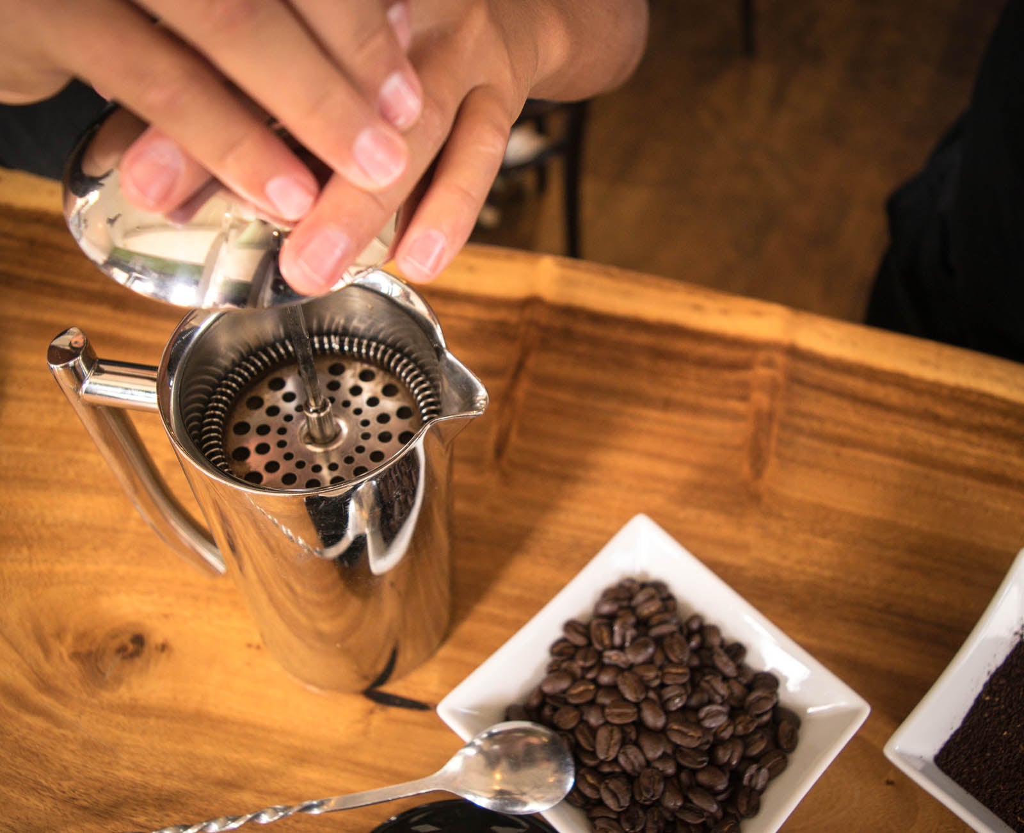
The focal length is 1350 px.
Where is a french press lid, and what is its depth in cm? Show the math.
Location: (180, 239)
Endpoints: (64, 187), (337, 288)
Span in pixels = √((337 − 64)² + (288 − 187)²) = 291 px
Real span ≈ 10.0 cm
Depth = focal length × real span / span in pixels = 1350 × 10.0 / 291 = 46.4 cm
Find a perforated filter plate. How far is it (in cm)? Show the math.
Location: (279, 418)
Endpoints: (201, 436), (432, 387)
Span in pixels = √((432 − 201)² + (436 − 387)²) = 236 px
Real span ≈ 10.0 cm
Depth = focal length × real span / span in pixels = 1350 × 10.0 / 236 = 57.2 cm
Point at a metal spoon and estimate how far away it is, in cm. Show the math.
Location: (469, 776)
Endpoints: (156, 831), (571, 757)
Span in pixels = √((571 − 156)² + (831 − 757)²) = 422 px
Real span ≈ 18.6 cm
Depth = focal length × real span / span in pixels = 1350 × 18.6 / 422 = 59.5 cm
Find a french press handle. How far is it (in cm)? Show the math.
Location: (124, 440)
Endpoints: (64, 331), (208, 573)
Span in pixels = √((208 − 64)² + (573 − 331)²) = 282 px
Real span ≈ 11.7 cm
Depth = focal length × real span / span in pixels = 1350 × 11.7 / 282 = 56.0 cm
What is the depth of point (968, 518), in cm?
71.2
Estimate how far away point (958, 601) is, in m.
0.69
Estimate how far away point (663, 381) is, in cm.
75.9
